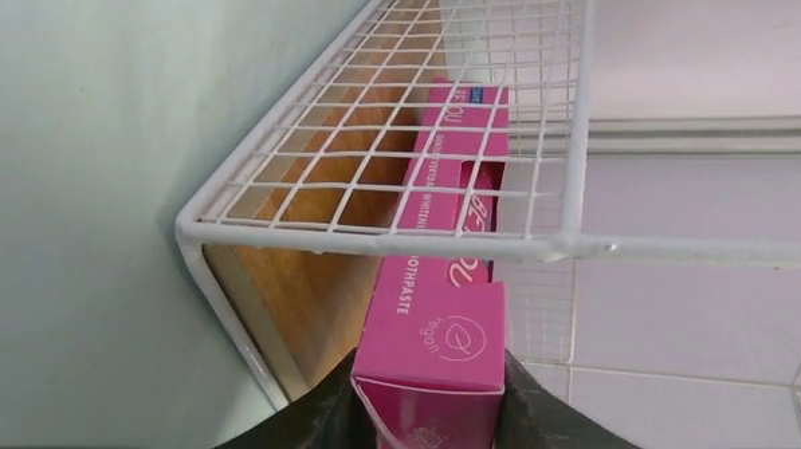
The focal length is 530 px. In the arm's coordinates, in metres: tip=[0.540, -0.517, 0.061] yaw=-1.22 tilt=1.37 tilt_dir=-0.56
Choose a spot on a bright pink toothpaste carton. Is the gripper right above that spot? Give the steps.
Bright pink toothpaste carton: pixel (444, 318)
Spot straight below the gripper: (332, 346)
Gap right in the image ~ -0.023 m (measured in the arm's xy plane; from this camera angle, the point appears right of the landing spot)
Gap up in the image ~ 0.018 m
Image right, in the arm's axes = (cos(yaw), sin(yaw)) = (cos(-1.22), sin(-1.22)) = (0.344, -0.939)
Image up, in the arm's axes = (-sin(yaw), cos(yaw)) = (0.939, 0.344)
Move = gap right * image right + gap up * image up = -0.023 * (0.344, -0.939) + 0.018 * (0.939, 0.344) = (0.009, 0.028) m
New position = tip + move = (0.540, -0.517) + (0.009, 0.028) = (0.549, -0.489) m
Length of the move = sqrt(0.009**2 + 0.028**2) = 0.029 m
Lined up (within 0.02 m)? 0.029 >= 0.02, so no
